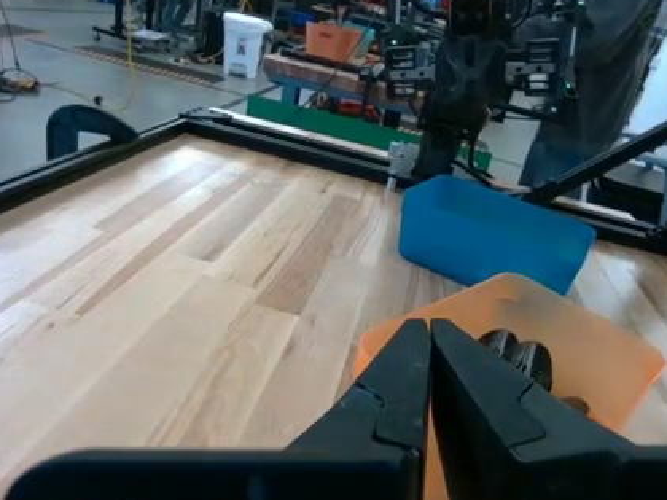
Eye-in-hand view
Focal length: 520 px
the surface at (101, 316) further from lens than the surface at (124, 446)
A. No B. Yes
B. Yes

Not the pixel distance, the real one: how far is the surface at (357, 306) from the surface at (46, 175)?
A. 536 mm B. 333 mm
B. 333 mm

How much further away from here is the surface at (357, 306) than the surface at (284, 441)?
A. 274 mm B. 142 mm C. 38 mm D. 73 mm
B. 142 mm

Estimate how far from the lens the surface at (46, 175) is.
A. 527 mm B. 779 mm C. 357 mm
A. 527 mm

